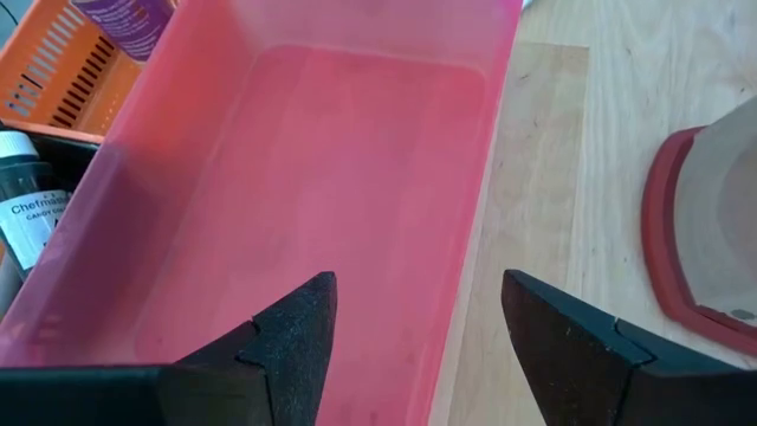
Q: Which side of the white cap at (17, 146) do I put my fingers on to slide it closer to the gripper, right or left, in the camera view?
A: Left.
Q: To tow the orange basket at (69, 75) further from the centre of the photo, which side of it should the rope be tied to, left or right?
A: Left.
